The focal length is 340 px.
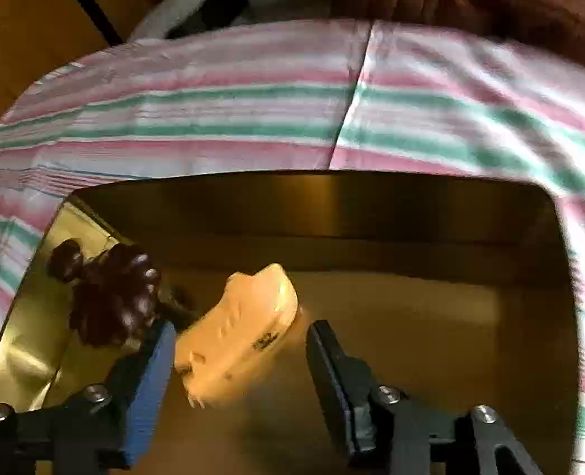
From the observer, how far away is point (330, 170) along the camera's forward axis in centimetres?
14.1

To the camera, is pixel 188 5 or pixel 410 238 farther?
pixel 188 5

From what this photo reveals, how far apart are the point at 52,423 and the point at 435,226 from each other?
0.16 meters

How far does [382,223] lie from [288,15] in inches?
30.31

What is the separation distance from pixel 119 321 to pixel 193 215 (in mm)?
73

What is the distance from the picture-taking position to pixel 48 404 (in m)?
0.17

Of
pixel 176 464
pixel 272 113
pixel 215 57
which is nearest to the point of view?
pixel 176 464

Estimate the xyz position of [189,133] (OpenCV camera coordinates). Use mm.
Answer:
(-83, -86, 265)

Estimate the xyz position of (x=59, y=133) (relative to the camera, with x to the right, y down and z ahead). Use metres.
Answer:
(-0.294, -0.137, 0.352)

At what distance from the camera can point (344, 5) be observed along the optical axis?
0.30m

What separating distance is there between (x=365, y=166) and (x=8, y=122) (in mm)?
661

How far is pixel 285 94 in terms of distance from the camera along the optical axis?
0.26 meters

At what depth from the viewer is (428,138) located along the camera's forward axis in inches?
7.93

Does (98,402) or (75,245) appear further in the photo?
(75,245)

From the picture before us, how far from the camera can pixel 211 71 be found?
0.31 m

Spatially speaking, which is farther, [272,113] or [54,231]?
[272,113]

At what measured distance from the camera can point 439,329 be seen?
0.476 ft

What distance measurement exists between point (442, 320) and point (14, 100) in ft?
3.30

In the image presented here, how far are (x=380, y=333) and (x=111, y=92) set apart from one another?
1.316 ft

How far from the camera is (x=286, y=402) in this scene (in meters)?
0.15

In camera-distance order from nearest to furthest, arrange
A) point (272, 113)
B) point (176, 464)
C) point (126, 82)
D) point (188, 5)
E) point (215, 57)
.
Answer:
point (176, 464), point (272, 113), point (215, 57), point (126, 82), point (188, 5)

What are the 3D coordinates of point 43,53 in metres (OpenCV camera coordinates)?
(-0.674, -0.528, 0.669)

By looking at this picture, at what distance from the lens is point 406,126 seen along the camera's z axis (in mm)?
210
